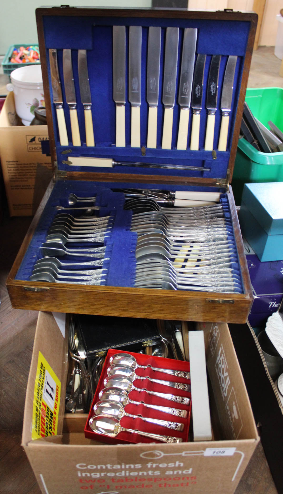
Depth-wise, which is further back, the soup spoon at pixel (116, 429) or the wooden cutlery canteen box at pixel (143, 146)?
the wooden cutlery canteen box

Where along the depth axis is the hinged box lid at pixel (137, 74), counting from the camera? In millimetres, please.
~983 millimetres

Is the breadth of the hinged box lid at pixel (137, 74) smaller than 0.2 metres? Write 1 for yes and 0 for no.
0

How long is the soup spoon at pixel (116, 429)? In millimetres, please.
~157 millimetres

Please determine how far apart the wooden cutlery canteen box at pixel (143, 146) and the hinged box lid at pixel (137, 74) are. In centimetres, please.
~14.2 centimetres

